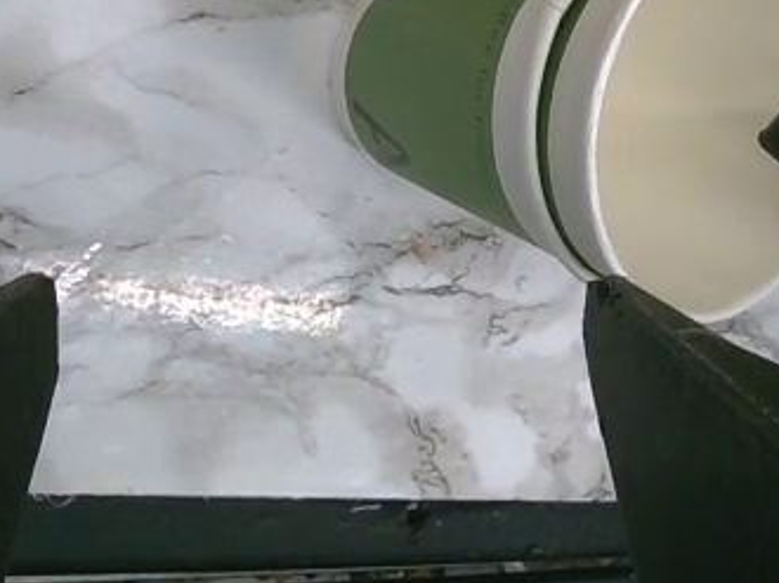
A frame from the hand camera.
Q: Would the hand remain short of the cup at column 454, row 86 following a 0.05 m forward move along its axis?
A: yes
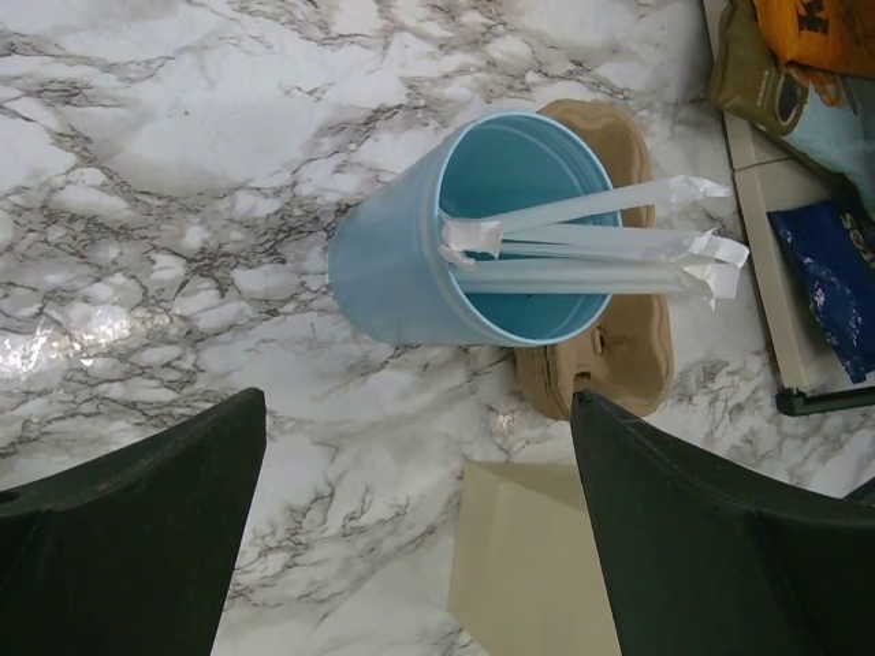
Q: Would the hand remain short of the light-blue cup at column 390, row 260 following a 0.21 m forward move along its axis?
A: no
